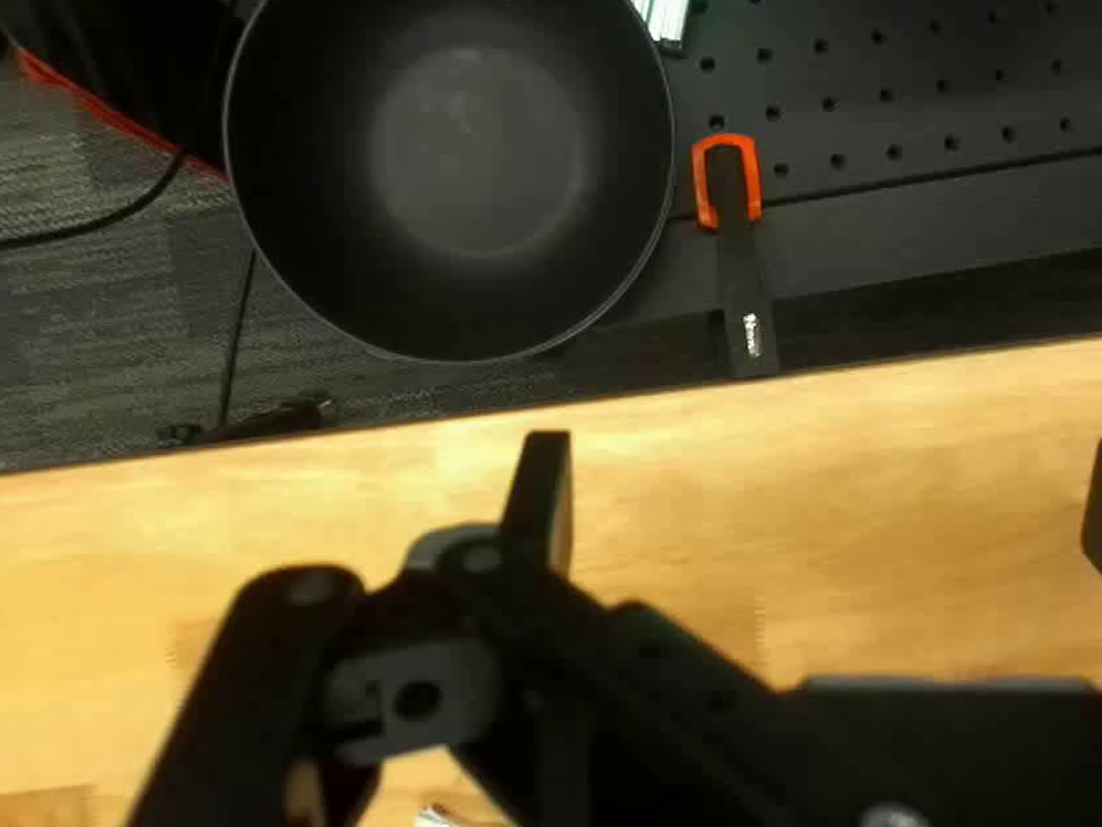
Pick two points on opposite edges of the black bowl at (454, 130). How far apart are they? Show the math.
True span ≈ 20.4 cm
Opposite edges: (224, 133), (673, 133)
Apparent span = 673 − 224 = 449 px
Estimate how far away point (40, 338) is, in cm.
140.4
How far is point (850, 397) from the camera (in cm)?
43.2
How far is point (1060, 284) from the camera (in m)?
1.37
